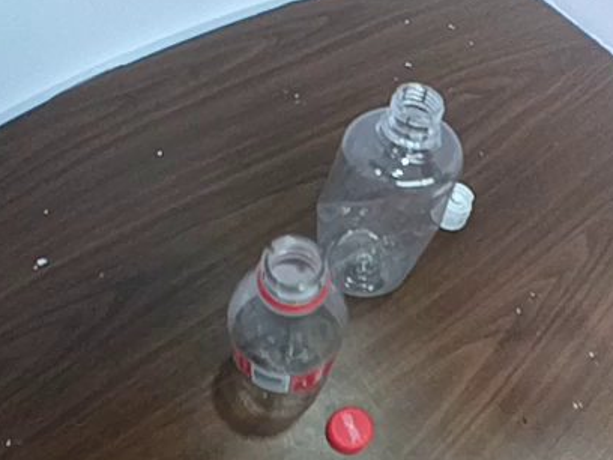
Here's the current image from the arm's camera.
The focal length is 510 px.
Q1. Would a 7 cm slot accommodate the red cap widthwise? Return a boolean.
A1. true

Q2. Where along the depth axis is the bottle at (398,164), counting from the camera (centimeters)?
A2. About 26.3 cm from the camera.

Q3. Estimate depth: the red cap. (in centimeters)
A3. The camera is 31.4 cm from the red cap.

